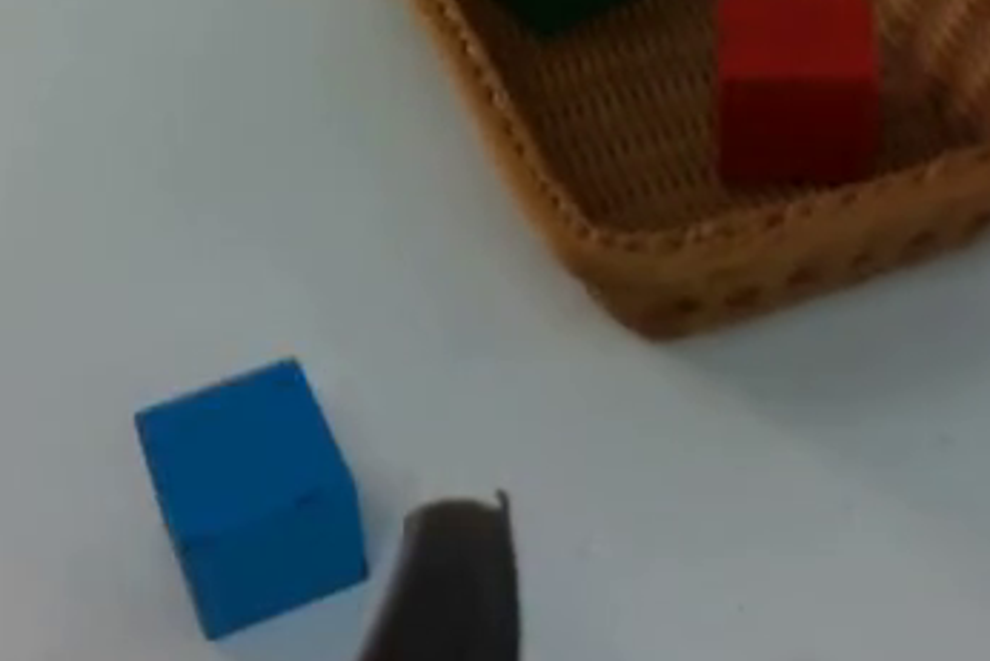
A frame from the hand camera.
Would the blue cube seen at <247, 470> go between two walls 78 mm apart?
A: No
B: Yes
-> B
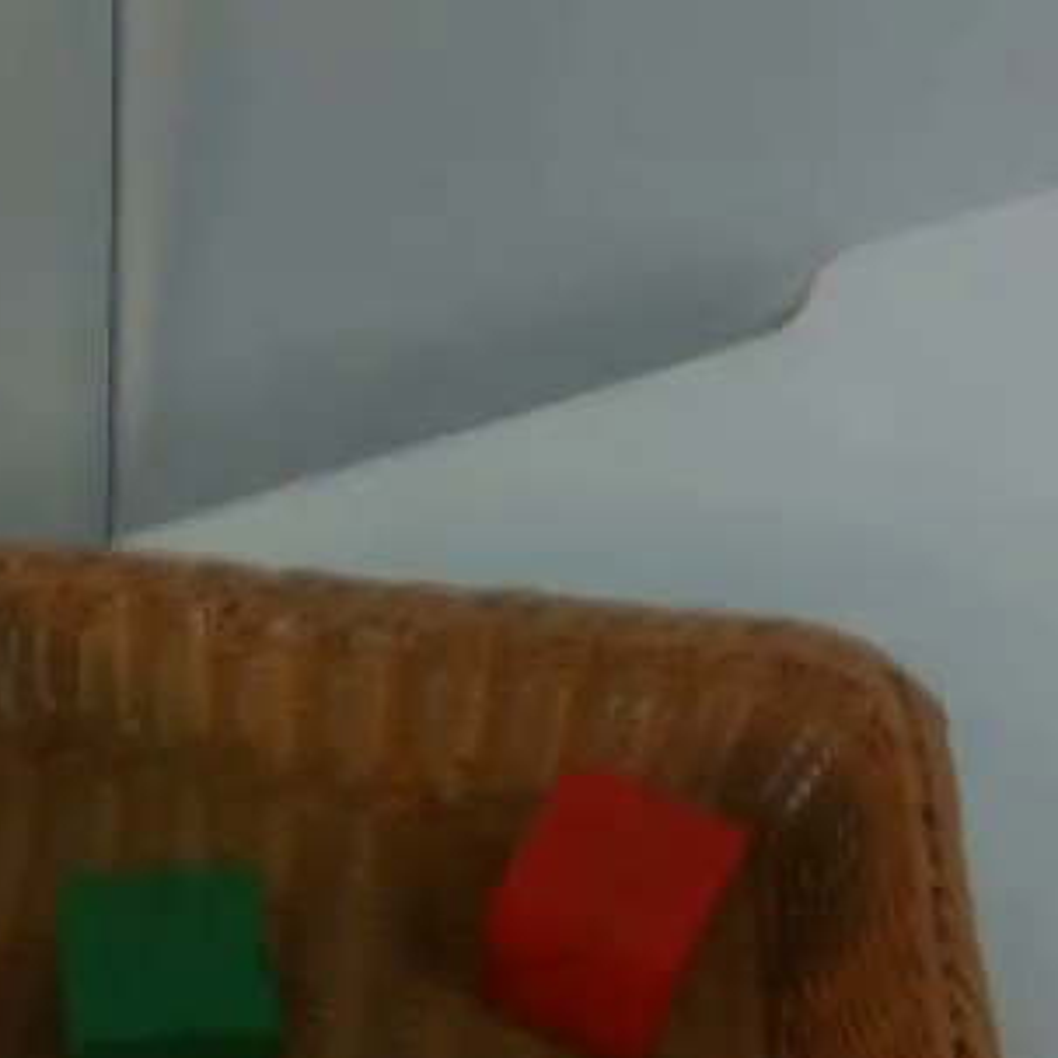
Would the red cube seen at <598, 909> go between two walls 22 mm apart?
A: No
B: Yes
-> A
